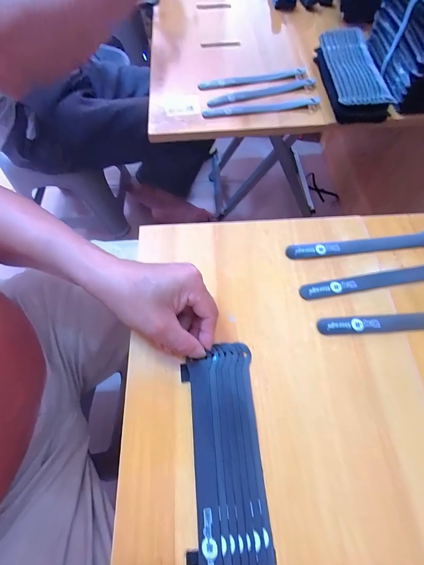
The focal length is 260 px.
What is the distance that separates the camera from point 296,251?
323 millimetres

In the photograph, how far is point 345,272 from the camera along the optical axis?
311 mm

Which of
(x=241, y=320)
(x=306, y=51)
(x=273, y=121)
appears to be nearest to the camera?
(x=241, y=320)

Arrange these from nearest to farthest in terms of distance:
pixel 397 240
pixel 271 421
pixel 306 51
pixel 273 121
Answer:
pixel 271 421, pixel 397 240, pixel 273 121, pixel 306 51

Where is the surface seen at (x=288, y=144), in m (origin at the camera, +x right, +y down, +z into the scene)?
(0.209, -0.378, 0.702)

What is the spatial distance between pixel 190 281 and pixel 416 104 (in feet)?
1.654

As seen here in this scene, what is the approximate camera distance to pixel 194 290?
0.232m

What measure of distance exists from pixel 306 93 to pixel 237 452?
568 mm

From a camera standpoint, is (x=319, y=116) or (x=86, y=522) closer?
(x=86, y=522)

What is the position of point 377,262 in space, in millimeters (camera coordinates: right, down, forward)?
(204, -24, 317)

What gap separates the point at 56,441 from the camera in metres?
0.333

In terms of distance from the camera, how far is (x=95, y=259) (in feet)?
0.795

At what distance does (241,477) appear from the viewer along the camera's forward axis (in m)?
0.228

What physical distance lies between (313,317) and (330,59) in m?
0.497

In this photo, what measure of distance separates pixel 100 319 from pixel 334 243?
1.098 ft

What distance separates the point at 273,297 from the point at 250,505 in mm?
194

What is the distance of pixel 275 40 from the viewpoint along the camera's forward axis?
0.690 m

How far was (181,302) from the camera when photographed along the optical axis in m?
0.236

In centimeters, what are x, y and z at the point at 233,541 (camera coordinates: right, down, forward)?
(1.7, 20.7, 20.5)

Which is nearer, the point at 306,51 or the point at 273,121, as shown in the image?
the point at 273,121

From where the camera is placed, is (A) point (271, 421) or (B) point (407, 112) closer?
(A) point (271, 421)

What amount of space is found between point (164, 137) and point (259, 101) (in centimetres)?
18.8

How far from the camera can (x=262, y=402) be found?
0.255m
